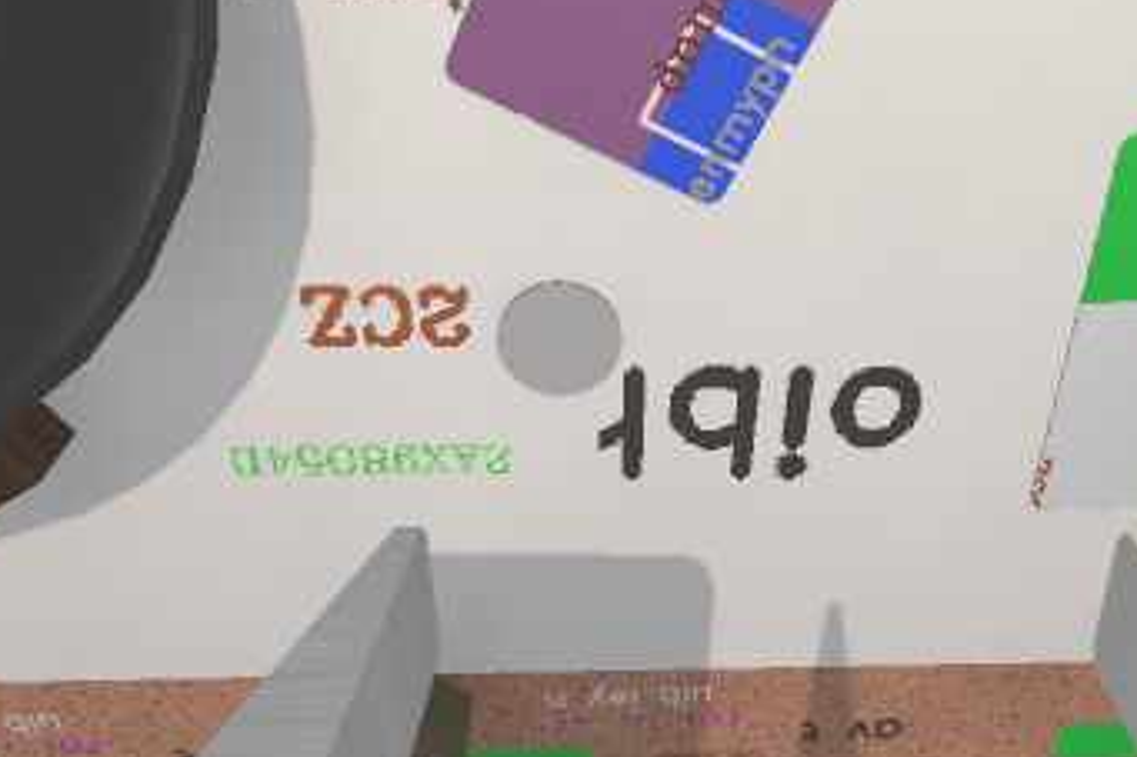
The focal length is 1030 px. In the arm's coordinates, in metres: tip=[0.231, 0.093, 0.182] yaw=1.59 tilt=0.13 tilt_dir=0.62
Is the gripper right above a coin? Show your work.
Coin: at (558, 338)
Going straight down, the gripper lands at: (681, 208)
Offset right in the picture ≈ -0.023 m
Offset up in the picture ≈ -0.026 m
Picture right, in the arm's axes = (cos(yaw), sin(yaw)) = (cos(1.59), sin(1.59)) = (-0.019, 1.000)
Picture up, in the arm's axes = (-sin(yaw), cos(yaw)) = (-1.000, -0.019)
Move = offset right · picture right + offset up · picture up = -0.023 · (-0.019, 1.000) + (-0.026) · (-1.000, -0.019) = (0.026, -0.023) m
Target = tip + move = (0.231, 0.093) + (0.026, -0.023) = (0.257, 0.070) m
Distance to move = √(0.026² + (-0.023)²) = 0.035 m
Lined up (within 0.02 m)? 0.035 ≥ 0.02, so no
